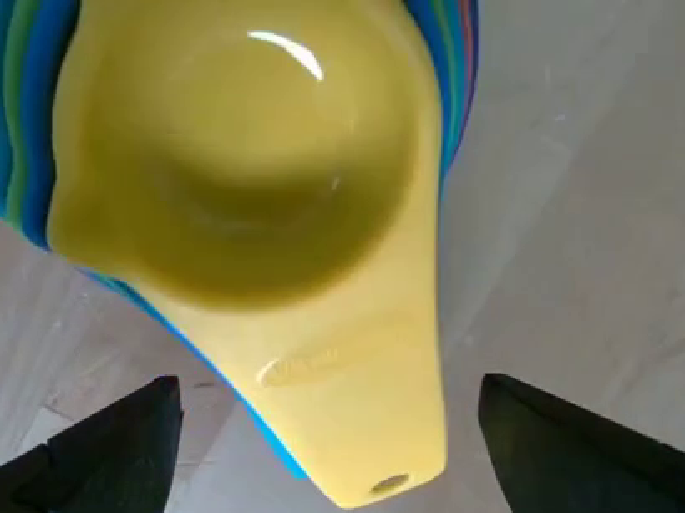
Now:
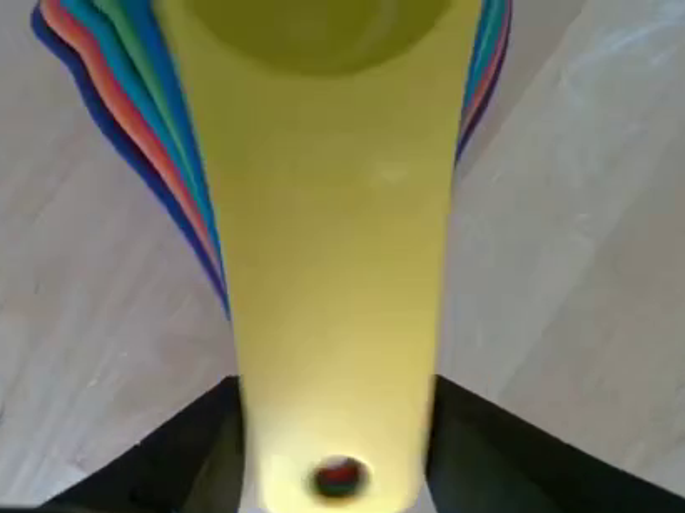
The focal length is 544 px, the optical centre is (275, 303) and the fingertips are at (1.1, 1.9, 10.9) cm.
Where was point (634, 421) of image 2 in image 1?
[626, 333]
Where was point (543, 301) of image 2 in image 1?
[521, 210]
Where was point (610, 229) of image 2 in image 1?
[586, 134]
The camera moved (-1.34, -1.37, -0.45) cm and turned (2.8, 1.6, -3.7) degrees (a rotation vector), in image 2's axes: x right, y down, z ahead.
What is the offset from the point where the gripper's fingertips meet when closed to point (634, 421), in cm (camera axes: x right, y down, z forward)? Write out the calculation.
In image 1: (626, 333)
Lens distortion: small
Without the rotation = (626, 333) rotated by (-2.8, -1.6, 3.7) degrees = (603, 381)
Shift in y = 381 - 421 = -40 px
Pixels from centre = 381 - 303 = 78 px
Depth = (focal length * move down - pixels from centre * move ahead) / shift = (544 * (-1.37) - 78 * (-0.45)) / (-40) = (-745.28 - (-35.1)) / (-40) = -710.18 / (-40) = 17.8 cm
Right of the camera: about 11.9 cm
Down from the camera: about 3.9 cm
Offset = (right, down, depth) - fingertips = (11.9, 3.9, 17.8) - (1.1, 1.9, 10.9) = (10.8, 2.0, 6.9) cm
Would the fingertips close on that exact spot? no
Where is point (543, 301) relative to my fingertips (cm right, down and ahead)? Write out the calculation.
In image 1: (521, 210)
Lens distortion: small
Without the rotation = (521, 210) rotated by (-2.8, -1.6, 3.7) degrees = (506, 253)
Shift in y = 253 - 301 = -48 px
Pixels from centre = 253 - 303 = -50 px
Depth = (focal length * move down - pixels from centre * move ahead) / shift = (544 * (-1.37) - (-50) * (-0.45)) / (-48) = (-745.28 - 22.5) / (-48) = -767.78 / (-48) = 16.0 cm
Right of the camera = (x - centre x) * depth / focal length = (543 - 275) * 16.0 / 544 = 7.9 cm
Down from the camera = (y - centre y) * depth / focal length = (301 - 303) * 16.0 / 544 = -0.1 cm
Offset = (right, down, depth) - fingertips = (7.9, -0.1, 16.0) - (1.1, 1.9, 10.9) = (6.8, -2.0, 5.1) cm
Would the fingertips close on that exact spot? no
